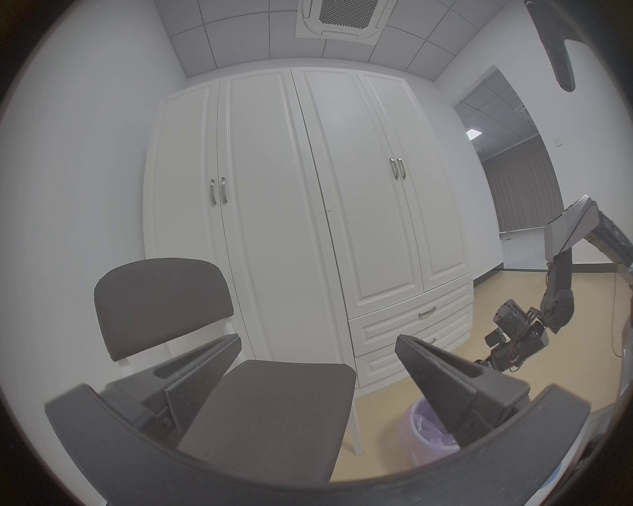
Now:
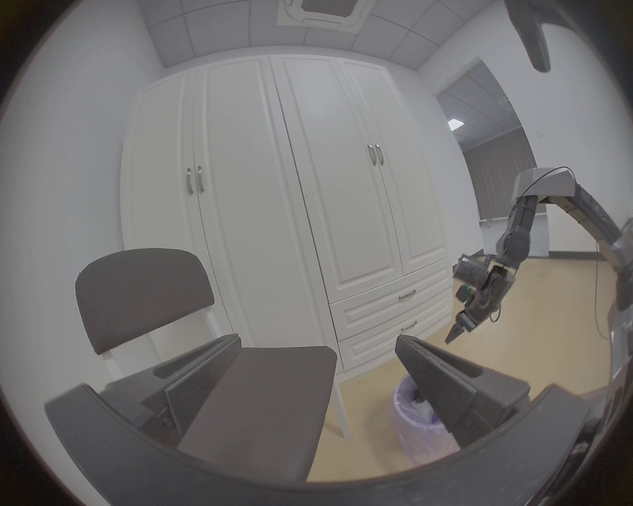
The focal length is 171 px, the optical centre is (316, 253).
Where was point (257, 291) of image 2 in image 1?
[277, 303]
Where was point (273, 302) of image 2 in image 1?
[292, 316]
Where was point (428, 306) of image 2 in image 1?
[447, 324]
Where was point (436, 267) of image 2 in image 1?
[457, 283]
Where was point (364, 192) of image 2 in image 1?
[386, 206]
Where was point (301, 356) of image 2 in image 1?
[320, 373]
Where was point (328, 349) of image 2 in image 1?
[348, 367]
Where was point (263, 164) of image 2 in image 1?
[286, 177]
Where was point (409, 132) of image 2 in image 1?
[430, 145]
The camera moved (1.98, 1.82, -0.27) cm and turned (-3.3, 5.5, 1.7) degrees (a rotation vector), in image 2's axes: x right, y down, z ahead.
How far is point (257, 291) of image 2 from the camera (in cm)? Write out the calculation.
Match in image 1: (277, 303)
Lens distortion: small
With the camera's turn undone = (277, 303) rotated by (3.3, -5.5, -1.7) degrees = (261, 295)
Shift in x = 261 − 257 = 4 px, too small to triangulate
Depth ≈ 62.0 cm
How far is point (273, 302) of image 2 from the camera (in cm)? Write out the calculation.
Match in image 1: (292, 316)
Lens distortion: small
With the camera's turn undone = (292, 316) rotated by (3.3, -5.5, -1.7) degrees = (277, 307)
Shift in y = 307 − 302 = 5 px, too small to triangulate
Depth ≈ 63.5 cm
